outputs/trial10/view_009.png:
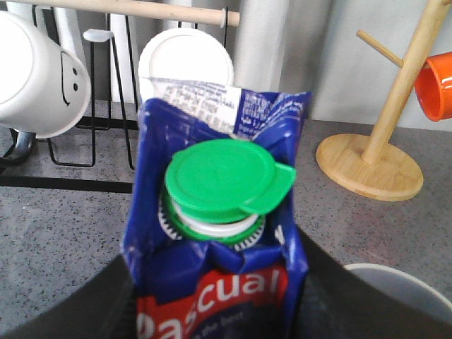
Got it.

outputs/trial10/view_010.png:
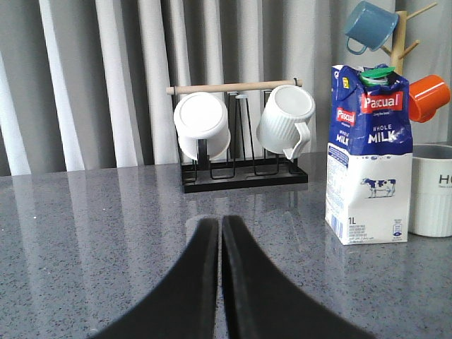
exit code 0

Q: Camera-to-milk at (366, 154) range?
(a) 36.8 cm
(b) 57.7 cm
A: (a)
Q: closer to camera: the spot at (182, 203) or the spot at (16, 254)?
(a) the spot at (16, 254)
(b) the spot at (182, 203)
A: (a)
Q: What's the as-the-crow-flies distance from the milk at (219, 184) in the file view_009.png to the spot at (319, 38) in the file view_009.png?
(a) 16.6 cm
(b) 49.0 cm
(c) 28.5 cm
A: (b)
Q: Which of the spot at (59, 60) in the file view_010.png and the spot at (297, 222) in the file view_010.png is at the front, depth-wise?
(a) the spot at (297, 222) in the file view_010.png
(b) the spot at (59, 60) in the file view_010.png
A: (a)
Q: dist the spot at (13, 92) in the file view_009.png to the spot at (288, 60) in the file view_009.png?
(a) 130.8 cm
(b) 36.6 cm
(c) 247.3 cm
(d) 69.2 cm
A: (b)
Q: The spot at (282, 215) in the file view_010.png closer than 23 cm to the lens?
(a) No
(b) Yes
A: (a)
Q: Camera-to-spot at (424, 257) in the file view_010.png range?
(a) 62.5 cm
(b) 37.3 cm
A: (b)
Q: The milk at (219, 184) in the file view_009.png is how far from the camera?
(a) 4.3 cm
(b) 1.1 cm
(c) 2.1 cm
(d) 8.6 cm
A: (d)
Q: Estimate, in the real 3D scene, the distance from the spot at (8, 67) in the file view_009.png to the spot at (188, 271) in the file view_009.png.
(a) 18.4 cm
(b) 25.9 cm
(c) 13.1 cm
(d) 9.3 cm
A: (b)
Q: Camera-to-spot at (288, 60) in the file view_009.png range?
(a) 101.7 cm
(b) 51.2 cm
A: (b)
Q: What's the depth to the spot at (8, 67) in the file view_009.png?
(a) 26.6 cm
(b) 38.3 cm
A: (a)
